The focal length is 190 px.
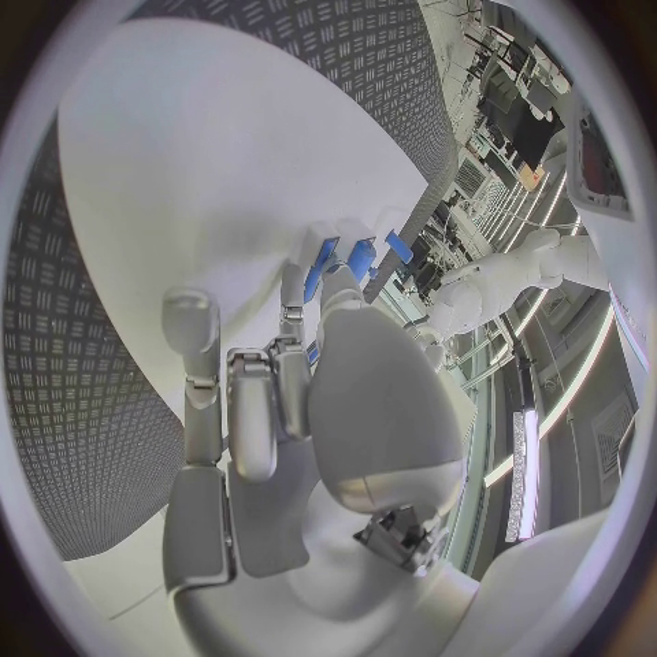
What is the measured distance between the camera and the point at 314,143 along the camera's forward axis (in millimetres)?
69

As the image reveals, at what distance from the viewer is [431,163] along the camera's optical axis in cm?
20.1

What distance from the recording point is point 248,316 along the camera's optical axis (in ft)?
0.40

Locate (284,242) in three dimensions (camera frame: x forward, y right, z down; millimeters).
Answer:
(101, -22, -39)

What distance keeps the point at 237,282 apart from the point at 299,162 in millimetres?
58

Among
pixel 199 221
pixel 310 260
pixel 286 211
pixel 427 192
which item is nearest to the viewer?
pixel 199 221

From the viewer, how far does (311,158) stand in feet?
0.24

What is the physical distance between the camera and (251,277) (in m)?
0.10

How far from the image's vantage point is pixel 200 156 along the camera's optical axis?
41 mm

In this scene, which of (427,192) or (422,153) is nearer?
(422,153)

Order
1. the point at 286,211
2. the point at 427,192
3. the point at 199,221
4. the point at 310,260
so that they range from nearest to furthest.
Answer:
the point at 199,221 < the point at 286,211 < the point at 310,260 < the point at 427,192

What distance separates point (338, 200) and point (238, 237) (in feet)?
0.23

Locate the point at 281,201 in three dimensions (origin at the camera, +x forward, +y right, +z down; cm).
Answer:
(8.0, -2.0, -4.9)

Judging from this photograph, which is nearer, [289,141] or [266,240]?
[289,141]

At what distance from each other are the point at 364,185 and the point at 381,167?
2.1 cm

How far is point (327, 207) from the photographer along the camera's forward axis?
0.11 meters

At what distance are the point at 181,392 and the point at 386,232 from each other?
26.9 cm

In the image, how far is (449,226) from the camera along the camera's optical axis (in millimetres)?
621

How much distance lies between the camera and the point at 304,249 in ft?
0.39

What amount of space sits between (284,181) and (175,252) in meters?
0.05

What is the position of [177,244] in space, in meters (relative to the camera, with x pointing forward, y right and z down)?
(0.053, -0.053, -0.025)

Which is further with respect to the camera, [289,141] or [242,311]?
[242,311]

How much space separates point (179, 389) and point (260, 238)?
0.10 meters
